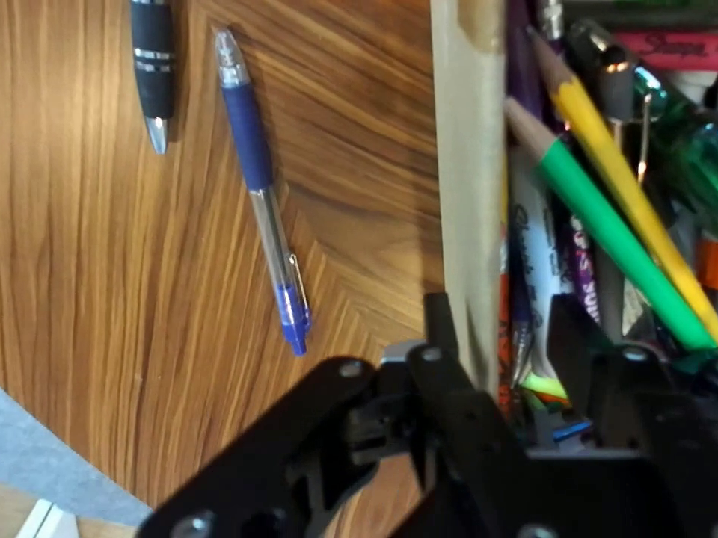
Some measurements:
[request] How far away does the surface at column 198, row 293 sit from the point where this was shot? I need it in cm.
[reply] 26cm.
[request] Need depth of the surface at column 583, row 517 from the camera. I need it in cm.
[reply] 8cm.
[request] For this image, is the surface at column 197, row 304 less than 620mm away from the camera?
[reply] Yes.
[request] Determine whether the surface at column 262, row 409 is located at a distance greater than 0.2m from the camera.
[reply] Yes.
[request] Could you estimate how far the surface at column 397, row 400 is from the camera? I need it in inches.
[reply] 5in.
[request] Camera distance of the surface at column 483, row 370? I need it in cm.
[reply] 15cm.
